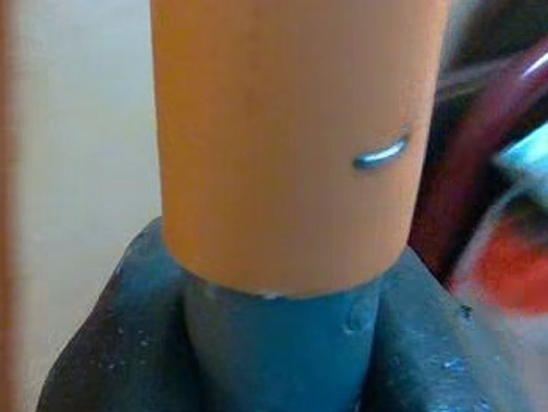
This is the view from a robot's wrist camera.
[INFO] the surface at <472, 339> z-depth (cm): 7
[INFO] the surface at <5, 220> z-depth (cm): 56
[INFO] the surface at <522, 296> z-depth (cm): 71
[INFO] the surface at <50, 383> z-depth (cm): 6
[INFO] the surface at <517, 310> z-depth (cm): 72
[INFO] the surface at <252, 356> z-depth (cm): 6
